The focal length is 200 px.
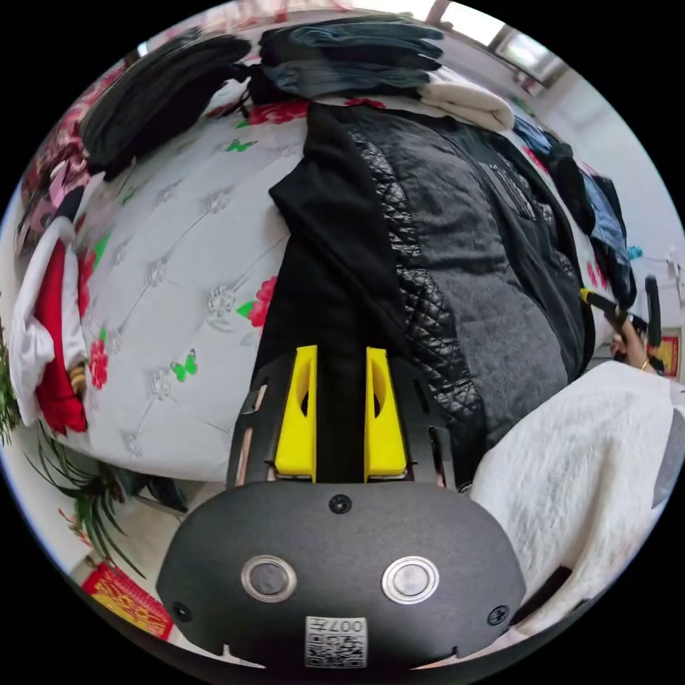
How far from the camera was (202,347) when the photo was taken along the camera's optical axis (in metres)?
0.182

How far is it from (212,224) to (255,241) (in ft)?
0.238

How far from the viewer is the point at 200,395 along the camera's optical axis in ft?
0.582

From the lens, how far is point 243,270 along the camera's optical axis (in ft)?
0.621

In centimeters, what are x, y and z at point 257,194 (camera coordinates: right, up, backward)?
(-10.9, 19.1, -19.1)

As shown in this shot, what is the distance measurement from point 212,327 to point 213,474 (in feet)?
0.559

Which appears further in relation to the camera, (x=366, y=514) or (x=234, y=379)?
(x=234, y=379)

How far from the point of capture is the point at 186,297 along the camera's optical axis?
0.182 meters

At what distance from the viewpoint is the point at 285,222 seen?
185mm

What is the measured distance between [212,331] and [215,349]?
20mm

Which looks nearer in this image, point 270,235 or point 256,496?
point 256,496

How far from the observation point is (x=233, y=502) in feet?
0.140

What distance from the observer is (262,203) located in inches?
7.55

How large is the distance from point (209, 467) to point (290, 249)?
0.846 ft

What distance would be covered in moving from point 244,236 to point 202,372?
0.513ft

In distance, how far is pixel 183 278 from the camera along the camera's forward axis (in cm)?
18.2

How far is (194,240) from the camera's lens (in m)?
0.183

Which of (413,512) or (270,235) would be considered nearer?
(413,512)

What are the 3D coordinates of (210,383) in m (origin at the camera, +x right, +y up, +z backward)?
(-0.140, -0.037, -0.180)

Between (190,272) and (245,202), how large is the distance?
10.8 centimetres

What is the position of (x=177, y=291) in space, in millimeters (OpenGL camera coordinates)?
(-197, 67, -181)
